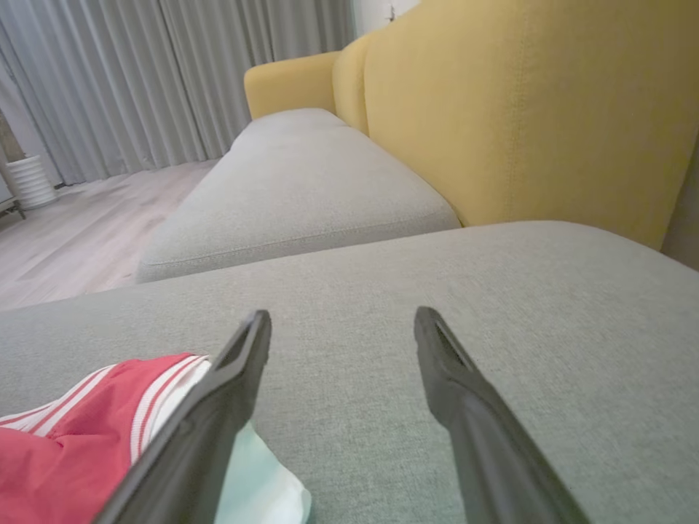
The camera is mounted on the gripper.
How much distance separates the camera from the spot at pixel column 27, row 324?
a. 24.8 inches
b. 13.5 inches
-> b.
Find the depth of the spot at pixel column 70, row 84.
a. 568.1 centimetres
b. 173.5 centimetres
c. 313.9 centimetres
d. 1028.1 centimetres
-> c.
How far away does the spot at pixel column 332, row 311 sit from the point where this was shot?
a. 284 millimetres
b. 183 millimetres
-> a.
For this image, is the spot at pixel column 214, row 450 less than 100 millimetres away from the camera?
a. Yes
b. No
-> a.
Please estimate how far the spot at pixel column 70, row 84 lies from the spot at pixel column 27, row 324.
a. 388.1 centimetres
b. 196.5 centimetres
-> a.
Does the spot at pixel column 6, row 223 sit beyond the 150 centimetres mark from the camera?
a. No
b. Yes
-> b.
